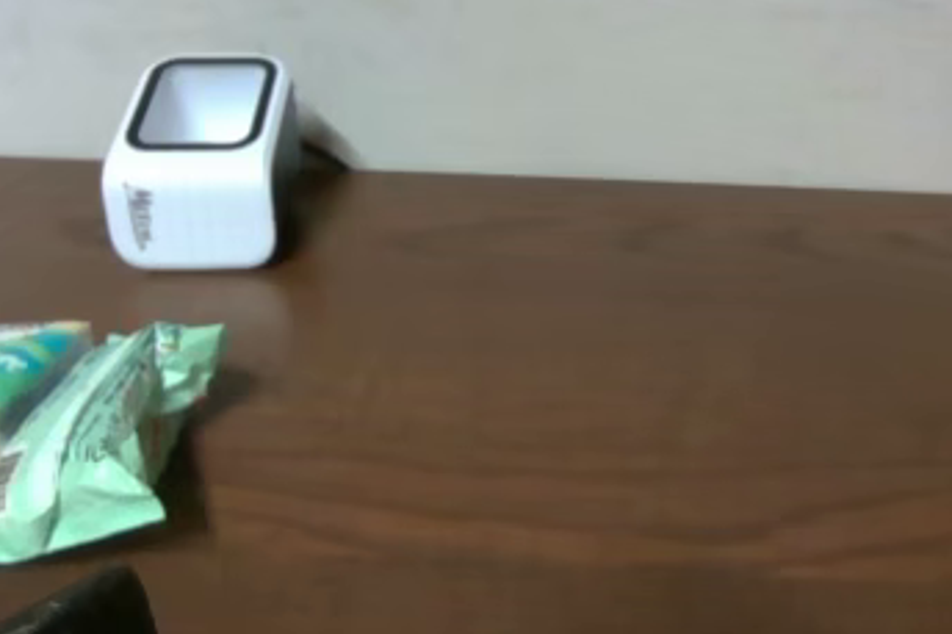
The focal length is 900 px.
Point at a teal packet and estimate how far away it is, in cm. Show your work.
Location: (65, 488)
Opposite edges: (27, 557), (200, 327)
Apparent size = √((200 − 27)² + (557 − 327)²) = 288 px
Physical size ≈ 10.4 cm
Depth = focal length × physical size ÷ apparent size = 900 × 10.4 ÷ 288 = 32.5 cm
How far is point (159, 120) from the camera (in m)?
0.495
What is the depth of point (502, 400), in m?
0.400
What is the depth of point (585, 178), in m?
0.616
